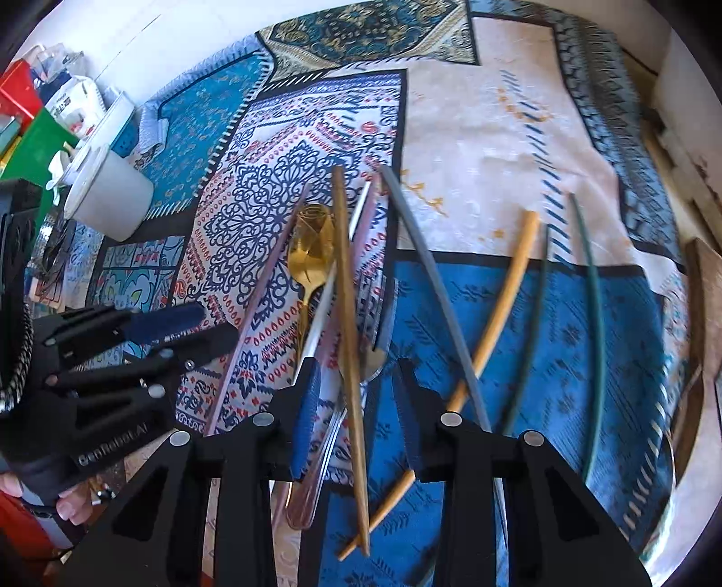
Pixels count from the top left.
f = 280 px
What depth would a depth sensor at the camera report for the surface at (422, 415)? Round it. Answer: 8 cm
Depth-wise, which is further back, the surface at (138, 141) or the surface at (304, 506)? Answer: the surface at (138, 141)
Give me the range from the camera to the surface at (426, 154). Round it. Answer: 16 cm
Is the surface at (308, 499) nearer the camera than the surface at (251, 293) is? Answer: yes
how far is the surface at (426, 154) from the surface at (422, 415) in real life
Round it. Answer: 16 cm
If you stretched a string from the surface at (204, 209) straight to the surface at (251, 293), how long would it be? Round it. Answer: 10 cm
